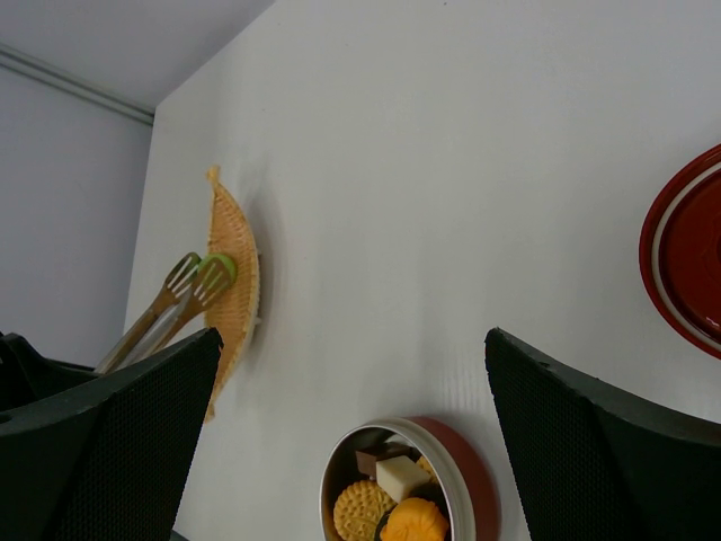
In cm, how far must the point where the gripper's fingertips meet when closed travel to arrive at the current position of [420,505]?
16.4

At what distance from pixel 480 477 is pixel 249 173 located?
0.447 meters

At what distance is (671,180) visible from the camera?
231 millimetres

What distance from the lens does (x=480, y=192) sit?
1.074 ft

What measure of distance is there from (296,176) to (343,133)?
2.99 inches

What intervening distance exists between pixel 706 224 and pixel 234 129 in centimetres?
55.9

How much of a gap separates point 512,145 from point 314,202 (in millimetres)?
214

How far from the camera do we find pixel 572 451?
3.56 inches

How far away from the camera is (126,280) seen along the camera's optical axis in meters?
0.862

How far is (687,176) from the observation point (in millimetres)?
227

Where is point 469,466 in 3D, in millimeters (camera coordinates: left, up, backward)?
(-67, -118, -270)

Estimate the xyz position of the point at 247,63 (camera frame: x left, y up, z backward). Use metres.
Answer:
(0.162, 0.302, -0.629)

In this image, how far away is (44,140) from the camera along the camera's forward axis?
2.572ft

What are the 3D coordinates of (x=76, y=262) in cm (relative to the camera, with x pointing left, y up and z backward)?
(52.1, 2.3, -80.2)

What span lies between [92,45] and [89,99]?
0.436 feet

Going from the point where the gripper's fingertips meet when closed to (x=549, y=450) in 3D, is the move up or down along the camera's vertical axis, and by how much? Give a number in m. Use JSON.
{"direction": "down", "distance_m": 0.020}

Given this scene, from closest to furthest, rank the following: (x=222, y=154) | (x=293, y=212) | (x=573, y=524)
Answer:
(x=573, y=524), (x=293, y=212), (x=222, y=154)

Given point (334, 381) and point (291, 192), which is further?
point (291, 192)

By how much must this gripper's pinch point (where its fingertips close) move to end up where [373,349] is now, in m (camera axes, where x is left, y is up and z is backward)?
(-0.015, -0.043, -0.222)

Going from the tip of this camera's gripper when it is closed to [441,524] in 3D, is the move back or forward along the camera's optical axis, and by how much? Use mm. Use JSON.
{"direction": "forward", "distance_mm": 102}

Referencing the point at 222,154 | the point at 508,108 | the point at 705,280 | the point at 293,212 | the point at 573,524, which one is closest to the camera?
the point at 573,524

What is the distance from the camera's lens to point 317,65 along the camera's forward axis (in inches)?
19.88

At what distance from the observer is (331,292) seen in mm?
419

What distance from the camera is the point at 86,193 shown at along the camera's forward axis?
82.5 centimetres

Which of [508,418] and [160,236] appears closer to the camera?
[508,418]

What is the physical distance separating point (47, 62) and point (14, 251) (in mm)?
346

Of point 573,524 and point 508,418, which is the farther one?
point 508,418
